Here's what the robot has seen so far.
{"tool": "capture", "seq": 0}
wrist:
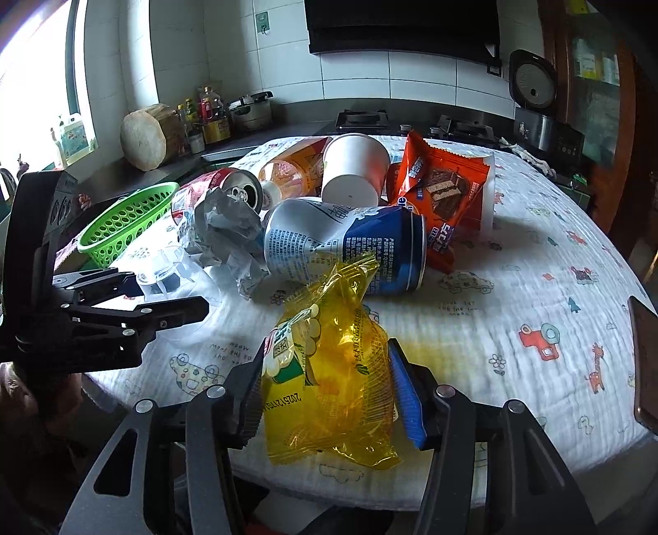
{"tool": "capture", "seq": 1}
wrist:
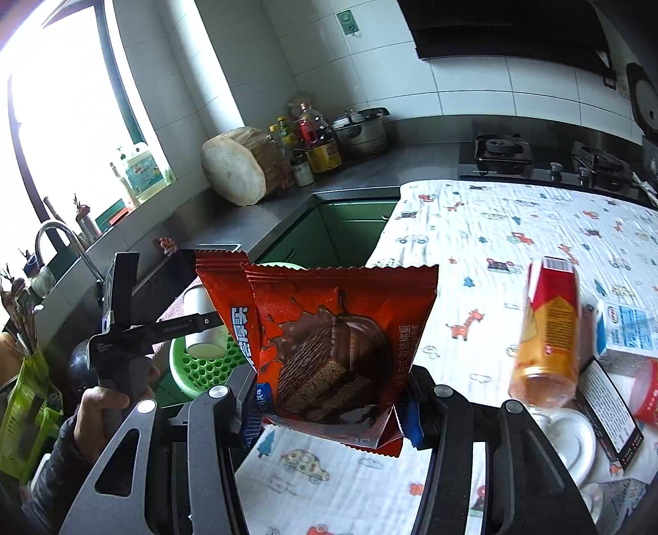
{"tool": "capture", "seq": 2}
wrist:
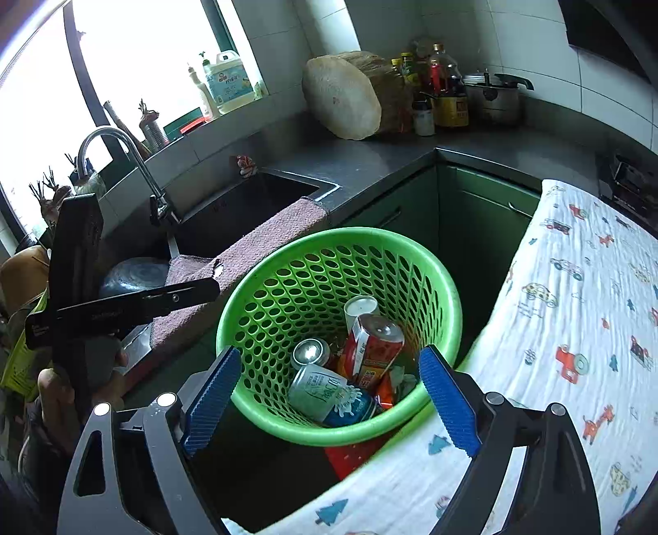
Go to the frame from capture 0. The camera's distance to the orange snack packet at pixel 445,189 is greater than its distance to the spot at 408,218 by 0.031 meters.
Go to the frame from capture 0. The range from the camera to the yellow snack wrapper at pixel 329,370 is 0.095 meters.
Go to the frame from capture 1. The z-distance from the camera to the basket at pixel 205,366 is 0.403 meters.
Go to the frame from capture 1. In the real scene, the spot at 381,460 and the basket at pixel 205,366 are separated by 0.353 meters, point to point.
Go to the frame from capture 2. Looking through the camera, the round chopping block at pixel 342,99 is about 0.614 meters away.
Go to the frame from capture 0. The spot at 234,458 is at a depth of 0.107 meters.
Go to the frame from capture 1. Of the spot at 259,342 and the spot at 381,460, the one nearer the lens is the spot at 259,342.
